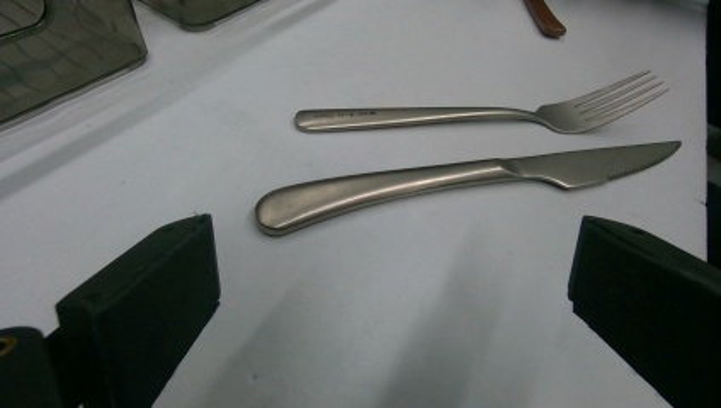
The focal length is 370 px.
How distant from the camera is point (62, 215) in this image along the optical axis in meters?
0.129

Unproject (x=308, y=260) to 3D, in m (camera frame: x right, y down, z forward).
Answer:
(-0.019, 0.021, 0.133)

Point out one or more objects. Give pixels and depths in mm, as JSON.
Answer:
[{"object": "steel knife", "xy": [408, 181], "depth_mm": 157}, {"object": "steel fork", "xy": [442, 114], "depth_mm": 187}]

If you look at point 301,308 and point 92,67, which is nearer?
point 301,308

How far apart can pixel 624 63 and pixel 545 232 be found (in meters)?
0.184

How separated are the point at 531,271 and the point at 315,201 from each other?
89 mm

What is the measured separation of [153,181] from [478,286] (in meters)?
0.131

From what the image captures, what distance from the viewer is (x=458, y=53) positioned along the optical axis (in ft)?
0.758

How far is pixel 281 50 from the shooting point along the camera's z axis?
0.673ft

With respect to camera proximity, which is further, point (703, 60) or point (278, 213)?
point (703, 60)

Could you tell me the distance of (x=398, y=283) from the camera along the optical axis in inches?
5.23

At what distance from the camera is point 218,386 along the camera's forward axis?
0.106 meters

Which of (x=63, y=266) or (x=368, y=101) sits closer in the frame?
(x=63, y=266)

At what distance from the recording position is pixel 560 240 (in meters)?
0.156

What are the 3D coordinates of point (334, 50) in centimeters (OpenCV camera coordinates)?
(-1.5, -8.9, 21.3)

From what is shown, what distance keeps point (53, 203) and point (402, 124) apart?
14.5cm

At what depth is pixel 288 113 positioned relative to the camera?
0.579ft

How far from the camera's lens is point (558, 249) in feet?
0.501
